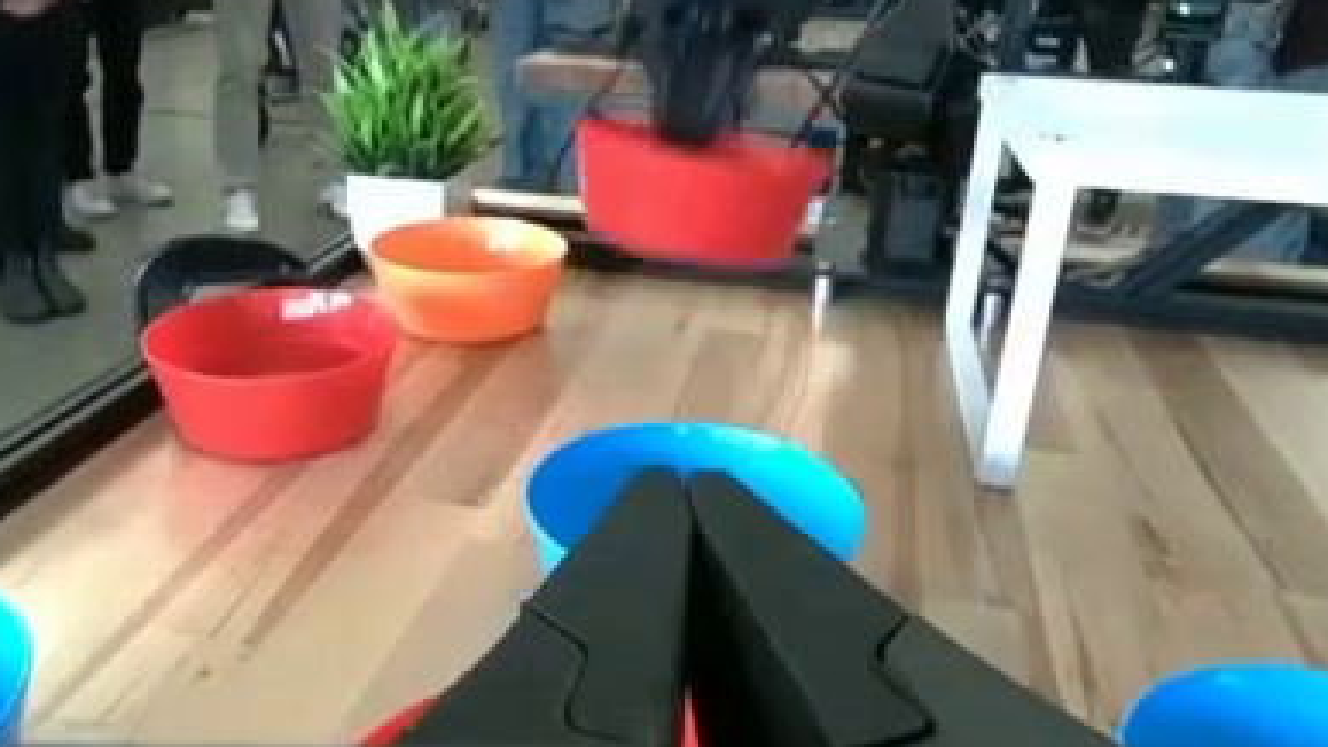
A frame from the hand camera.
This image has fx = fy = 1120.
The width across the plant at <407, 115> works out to ten centimetres.
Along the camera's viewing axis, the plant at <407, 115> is seventy-three centimetres out.
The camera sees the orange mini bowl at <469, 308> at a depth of sixty-five centimetres.
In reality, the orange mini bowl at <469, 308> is eleven centimetres wide.
